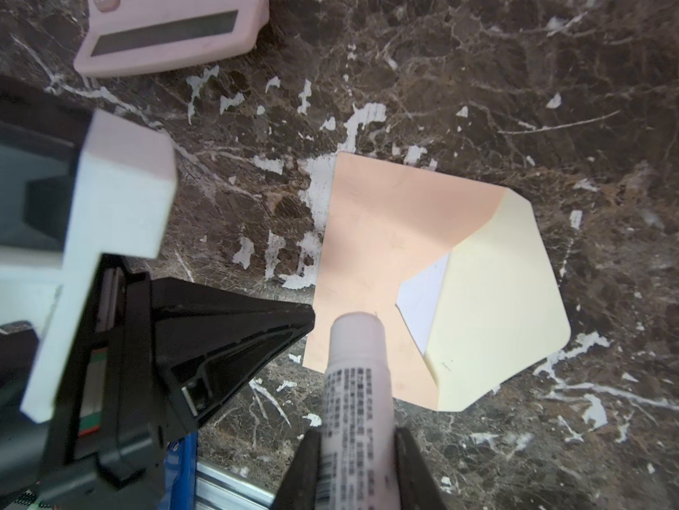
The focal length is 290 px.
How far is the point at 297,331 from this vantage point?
0.165 meters

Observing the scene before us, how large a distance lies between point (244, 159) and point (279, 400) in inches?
7.40

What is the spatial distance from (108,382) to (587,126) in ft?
0.859

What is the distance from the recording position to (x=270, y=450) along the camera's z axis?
0.264 metres

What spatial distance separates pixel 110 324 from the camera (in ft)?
0.399

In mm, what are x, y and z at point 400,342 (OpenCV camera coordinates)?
(47, 61, 212)

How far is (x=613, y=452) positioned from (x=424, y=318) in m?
0.165

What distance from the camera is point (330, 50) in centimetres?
18.7

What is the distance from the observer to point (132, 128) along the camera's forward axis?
0.285 feet

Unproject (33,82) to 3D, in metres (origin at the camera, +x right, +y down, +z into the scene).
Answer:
(-0.242, -0.129, 0.242)

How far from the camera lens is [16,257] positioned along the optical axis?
73mm

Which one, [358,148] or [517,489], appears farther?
[517,489]

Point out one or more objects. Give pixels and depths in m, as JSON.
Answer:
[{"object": "glue stick", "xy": [353, 353], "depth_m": 0.102}]

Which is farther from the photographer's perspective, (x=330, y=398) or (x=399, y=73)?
(x=399, y=73)

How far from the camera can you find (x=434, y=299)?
0.656 ft

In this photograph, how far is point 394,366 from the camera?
21.8 cm

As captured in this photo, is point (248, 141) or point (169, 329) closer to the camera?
point (169, 329)

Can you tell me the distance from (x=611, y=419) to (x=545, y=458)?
5.4 cm
